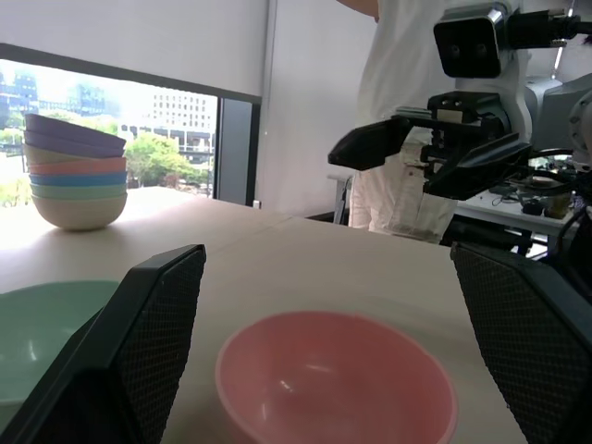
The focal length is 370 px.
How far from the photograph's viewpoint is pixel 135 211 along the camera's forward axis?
2.237 feet

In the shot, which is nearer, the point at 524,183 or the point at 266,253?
the point at 524,183

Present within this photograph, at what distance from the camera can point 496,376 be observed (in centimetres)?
8.0

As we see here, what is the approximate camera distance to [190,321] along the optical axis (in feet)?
0.300

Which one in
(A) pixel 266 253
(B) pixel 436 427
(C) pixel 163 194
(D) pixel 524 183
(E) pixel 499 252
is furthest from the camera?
(C) pixel 163 194

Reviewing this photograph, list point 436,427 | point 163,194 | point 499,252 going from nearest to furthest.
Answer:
point 499,252 → point 436,427 → point 163,194

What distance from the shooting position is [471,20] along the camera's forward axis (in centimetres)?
23.1

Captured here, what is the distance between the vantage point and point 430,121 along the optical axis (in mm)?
264

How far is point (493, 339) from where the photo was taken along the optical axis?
0.268 feet

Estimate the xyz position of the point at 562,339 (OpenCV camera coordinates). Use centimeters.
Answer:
(4.6, 2.0, 6.2)

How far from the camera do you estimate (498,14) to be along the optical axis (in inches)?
9.02

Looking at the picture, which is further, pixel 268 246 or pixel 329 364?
pixel 268 246

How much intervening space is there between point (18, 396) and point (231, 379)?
0.139 meters

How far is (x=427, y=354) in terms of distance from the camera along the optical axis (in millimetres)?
237

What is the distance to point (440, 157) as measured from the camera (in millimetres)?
270

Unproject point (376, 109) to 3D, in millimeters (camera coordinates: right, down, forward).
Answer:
(197, -277, 890)

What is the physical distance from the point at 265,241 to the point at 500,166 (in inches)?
16.10

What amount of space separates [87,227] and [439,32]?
0.551 meters

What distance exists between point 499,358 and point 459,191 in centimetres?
17.1

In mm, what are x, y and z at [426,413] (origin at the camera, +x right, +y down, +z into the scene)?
(79, 114, 215)

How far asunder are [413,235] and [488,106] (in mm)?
681

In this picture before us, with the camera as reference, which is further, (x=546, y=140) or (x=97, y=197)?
(x=97, y=197)

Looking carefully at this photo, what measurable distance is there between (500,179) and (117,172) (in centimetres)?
53.5
